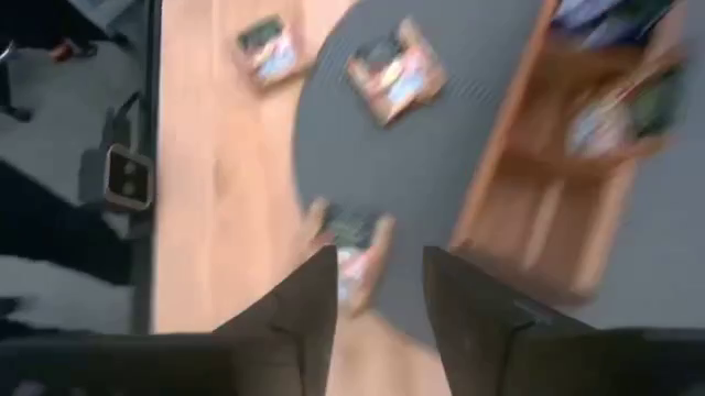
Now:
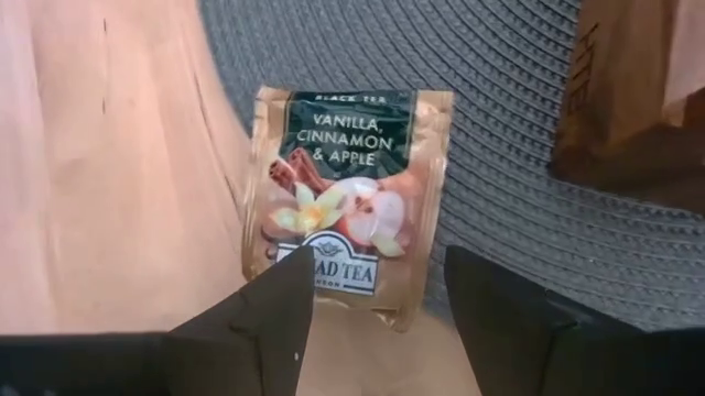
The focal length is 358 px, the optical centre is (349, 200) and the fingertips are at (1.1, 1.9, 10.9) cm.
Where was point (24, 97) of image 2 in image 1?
[207, 190]
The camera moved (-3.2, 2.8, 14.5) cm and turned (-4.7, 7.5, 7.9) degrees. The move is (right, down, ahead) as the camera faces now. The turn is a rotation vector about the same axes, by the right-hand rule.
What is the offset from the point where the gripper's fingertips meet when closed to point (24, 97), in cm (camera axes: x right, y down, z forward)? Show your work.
Match in image 1: (207, 190)
Lens distortion: small
Corrected for the turn = (207, 190) rotated by (4.7, -7.5, -7.9) degrees = (147, 183)
Disparity in x = 147 − 24 = 123 px
Pixels from centre = 147 − 349 = -202 px
Depth = (focal length × move right − pixels from centre × move ahead) / disparity = (358 × (-3.2) − (-202) × 14.5) / 123 = (-1145.6 − (-2929)) / 123 = 1783.4 / 123 = 14.5 cm
Right of the camera = (x − centre x) × depth / focal length = (24 − 349) × 14.5 / 358 = -13.2 cm
Down from the camera = (y − centre y) × depth / focal length = (97 − 200) × 14.5 / 358 = -4.2 cm
From the fingertips = (right, down, depth) − fingertips = (-13.2, -4.2, 14.5) − (1.1, 1.9, 10.9) = (-14.3, -6.1, 3.6) cm
Would the fingertips close on that exact spot? no
